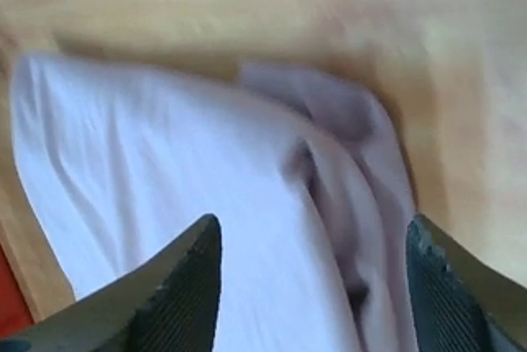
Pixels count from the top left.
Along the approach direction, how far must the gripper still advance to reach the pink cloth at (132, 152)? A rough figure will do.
The approach-axis offset between the TCP and the pink cloth at (132, 152) is 4 in.

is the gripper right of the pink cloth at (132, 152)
yep

